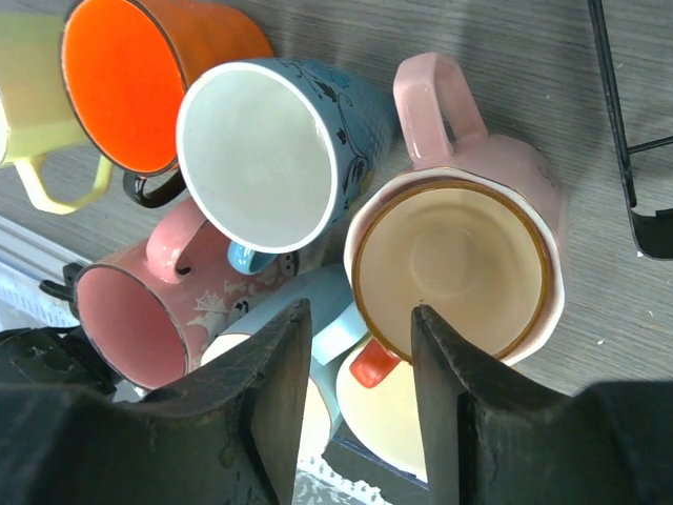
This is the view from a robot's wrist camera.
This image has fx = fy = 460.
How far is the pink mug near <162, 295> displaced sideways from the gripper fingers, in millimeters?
left: 105 mm
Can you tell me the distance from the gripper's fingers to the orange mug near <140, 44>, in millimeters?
193 mm
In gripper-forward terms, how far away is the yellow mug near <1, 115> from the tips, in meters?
0.125 m
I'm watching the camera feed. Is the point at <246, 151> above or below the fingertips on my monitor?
above
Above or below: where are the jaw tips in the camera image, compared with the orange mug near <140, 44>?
below
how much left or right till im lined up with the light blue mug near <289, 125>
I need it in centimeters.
left: 3.1 cm
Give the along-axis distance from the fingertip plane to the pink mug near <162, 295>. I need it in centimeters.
5.5 cm
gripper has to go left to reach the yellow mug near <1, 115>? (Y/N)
Y
